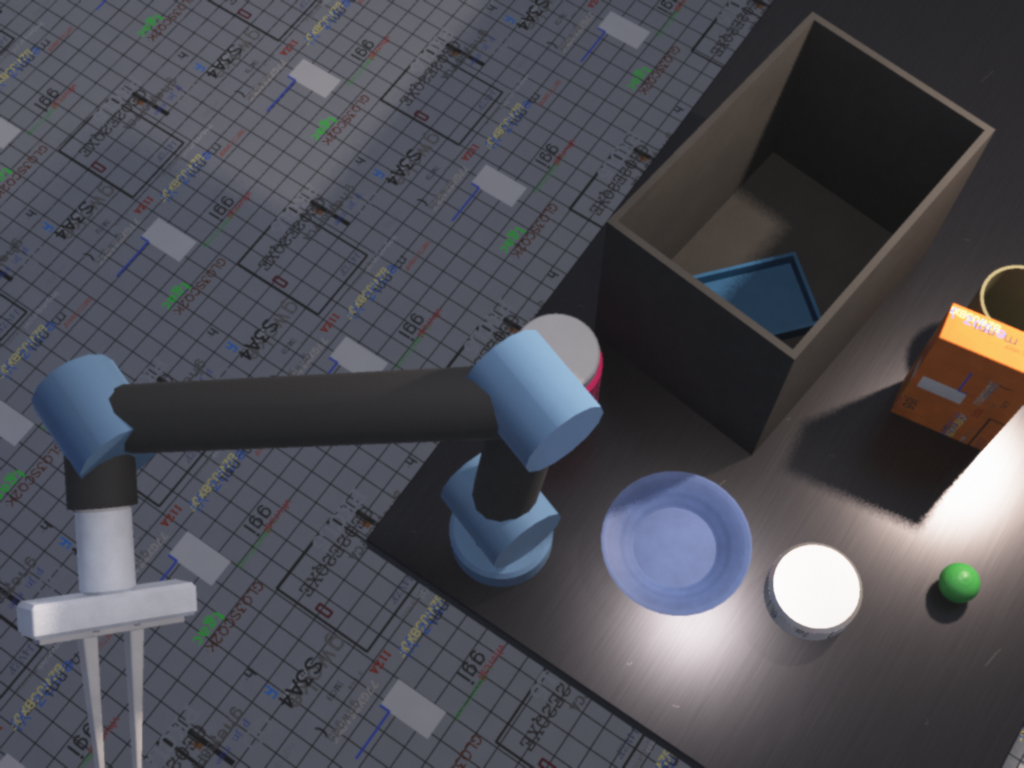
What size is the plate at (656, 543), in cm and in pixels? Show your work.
Actual span ≈ 14.0 cm
Endpoints: (601, 543), (751, 543)
Span in pixels = 751 - 601 = 150 px
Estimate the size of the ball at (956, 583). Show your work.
Actual span ≈ 3.5 cm
Endpoints: (938, 583), (979, 583)
Span in pixels = 979 - 938 = 41 px
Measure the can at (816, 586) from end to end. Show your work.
Actual span ≈ 8.8 cm
Endpoints: (778, 625), (846, 557)
Span in pixels = √((846 - 778)² + (625 - 557)²) = 96 px
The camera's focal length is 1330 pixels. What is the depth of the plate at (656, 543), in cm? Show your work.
Depth = focal length × actual span / span in pixels = 1330 × 14.0 / 150 = 124.1 cm
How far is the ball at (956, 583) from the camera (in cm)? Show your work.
Depth = focal length × actual span / span in pixels = 1330 × 3.5 / 41 = 113.5 cm
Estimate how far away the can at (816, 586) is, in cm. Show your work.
Depth = focal length × actual span / span in pixels = 1330 × 8.8 / 96 = 121.9 cm
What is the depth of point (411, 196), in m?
2.229
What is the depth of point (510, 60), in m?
2.341
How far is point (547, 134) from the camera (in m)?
2.278
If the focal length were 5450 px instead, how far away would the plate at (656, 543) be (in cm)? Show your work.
Depth = focal length × actual span / span in pixels = 5450 × 14.0 / 150 = 508.7 cm
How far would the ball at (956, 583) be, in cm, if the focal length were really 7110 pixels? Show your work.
Depth = focal length × actual span / span in pixels = 7110 × 3.5 / 41 = 607.0 cm
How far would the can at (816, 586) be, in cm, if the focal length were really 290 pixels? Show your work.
Depth = focal length × actual span / span in pixels = 290 × 8.8 / 96 = 26.6 cm
